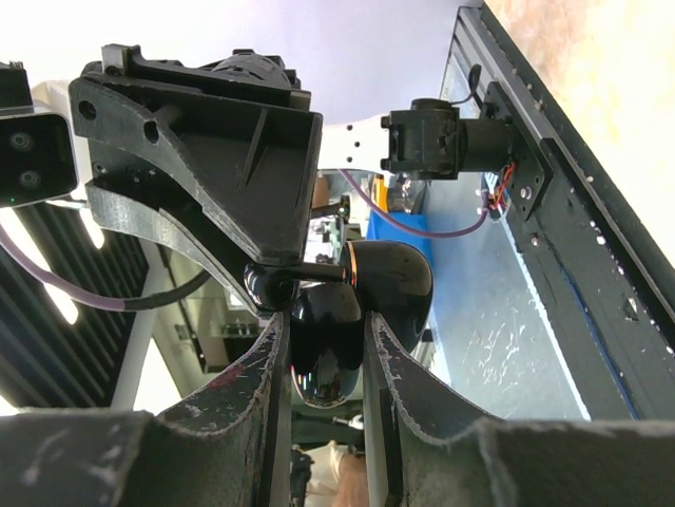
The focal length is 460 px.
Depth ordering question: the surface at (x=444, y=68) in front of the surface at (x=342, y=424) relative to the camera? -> Yes.
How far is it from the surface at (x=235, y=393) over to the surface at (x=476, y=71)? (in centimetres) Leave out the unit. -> 56.9
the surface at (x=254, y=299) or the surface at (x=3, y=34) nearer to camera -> surface at (x=254, y=299)
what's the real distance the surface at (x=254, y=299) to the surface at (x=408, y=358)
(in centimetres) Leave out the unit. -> 6.1
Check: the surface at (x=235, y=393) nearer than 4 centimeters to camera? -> No.
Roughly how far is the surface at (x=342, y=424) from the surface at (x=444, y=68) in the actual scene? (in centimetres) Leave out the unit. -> 83.4
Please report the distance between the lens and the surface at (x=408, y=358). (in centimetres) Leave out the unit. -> 10.2
